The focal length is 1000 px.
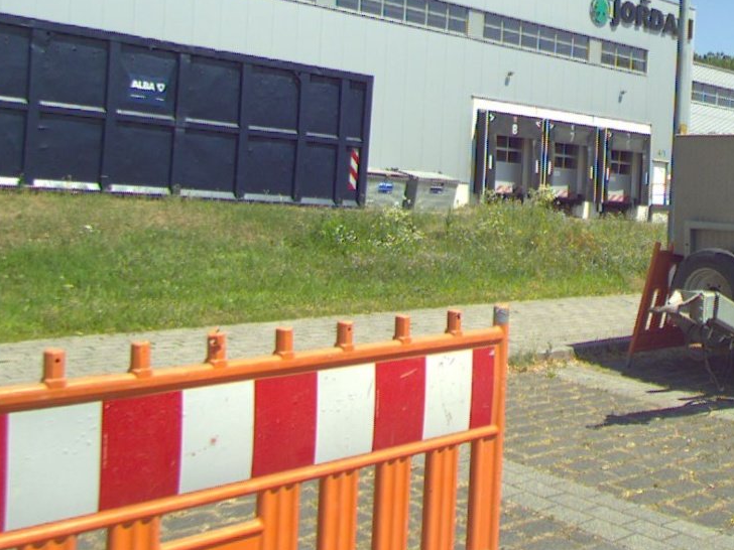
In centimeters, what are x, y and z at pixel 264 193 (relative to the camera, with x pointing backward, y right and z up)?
(-1540, -149, 119)

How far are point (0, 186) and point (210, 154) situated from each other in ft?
11.6

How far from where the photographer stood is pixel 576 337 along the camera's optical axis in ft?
29.1

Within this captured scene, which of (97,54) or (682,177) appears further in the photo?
(97,54)

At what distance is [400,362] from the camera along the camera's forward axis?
25.1 ft

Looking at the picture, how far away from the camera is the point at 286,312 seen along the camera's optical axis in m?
9.92

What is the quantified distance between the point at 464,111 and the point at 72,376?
35.7 meters

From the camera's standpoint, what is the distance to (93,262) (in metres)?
11.3

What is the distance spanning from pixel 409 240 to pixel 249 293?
3.59 meters

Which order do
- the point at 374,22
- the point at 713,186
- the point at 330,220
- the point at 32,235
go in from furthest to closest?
the point at 374,22
the point at 330,220
the point at 32,235
the point at 713,186

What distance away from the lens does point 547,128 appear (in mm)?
43381

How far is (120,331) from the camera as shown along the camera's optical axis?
348 inches

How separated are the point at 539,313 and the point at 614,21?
39.1m

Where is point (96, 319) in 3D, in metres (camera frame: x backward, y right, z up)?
(-8.98, -2.26, -0.35)

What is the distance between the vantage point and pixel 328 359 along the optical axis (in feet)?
25.4

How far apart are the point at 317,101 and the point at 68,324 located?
29.3 feet

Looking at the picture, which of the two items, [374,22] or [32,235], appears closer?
[32,235]

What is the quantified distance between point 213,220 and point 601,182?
114 feet

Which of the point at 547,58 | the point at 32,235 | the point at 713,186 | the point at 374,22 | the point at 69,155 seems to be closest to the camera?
the point at 713,186

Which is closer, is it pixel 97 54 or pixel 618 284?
pixel 618 284

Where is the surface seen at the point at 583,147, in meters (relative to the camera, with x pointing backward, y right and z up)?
(-45.80, 10.14, 5.73)

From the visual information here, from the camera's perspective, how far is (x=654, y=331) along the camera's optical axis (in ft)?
27.8

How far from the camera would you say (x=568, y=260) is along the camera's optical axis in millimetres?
13622
